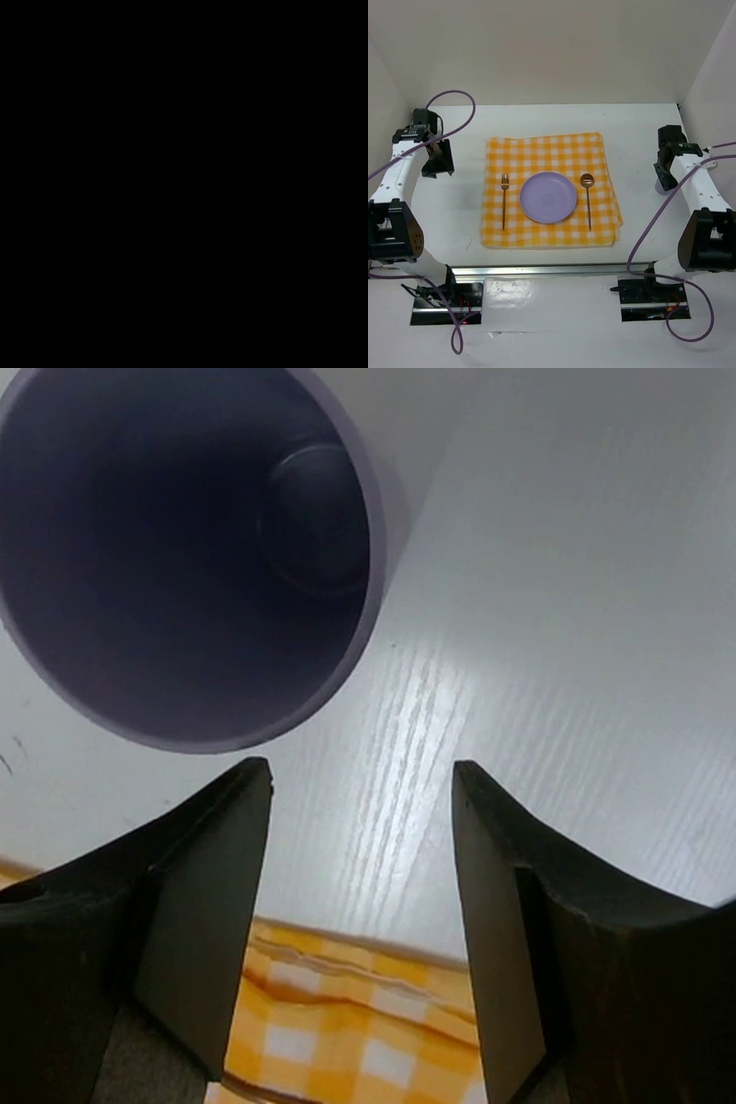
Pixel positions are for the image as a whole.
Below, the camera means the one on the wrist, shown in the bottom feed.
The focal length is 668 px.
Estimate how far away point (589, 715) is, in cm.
25.6
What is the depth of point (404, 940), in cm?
29.8
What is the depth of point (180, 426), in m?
0.18
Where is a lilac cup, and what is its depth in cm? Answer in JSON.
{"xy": [176, 528], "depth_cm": 20.4}
